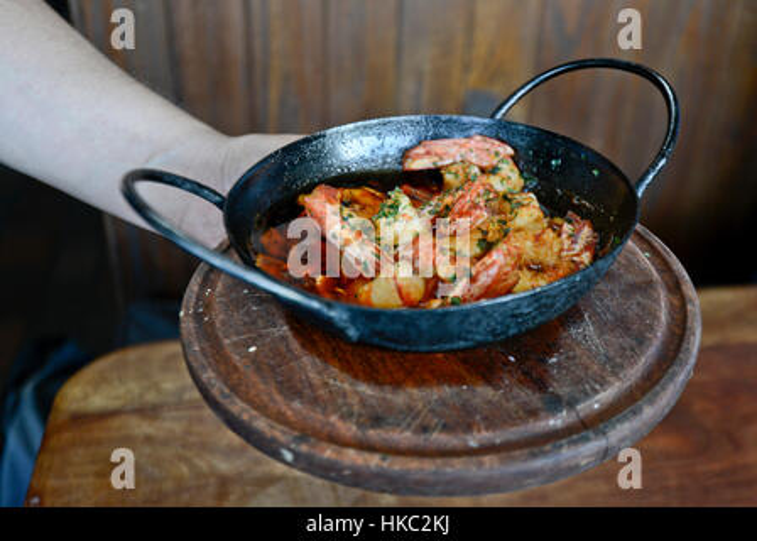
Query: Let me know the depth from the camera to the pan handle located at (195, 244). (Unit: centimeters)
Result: Approx. 43.4 cm.
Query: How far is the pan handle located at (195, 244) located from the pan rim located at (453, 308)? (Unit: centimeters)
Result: Approx. 10.9 cm.
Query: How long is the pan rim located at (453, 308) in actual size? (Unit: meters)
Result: Approx. 0.171 m.
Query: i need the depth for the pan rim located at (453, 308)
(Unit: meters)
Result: Approx. 0.436 m.
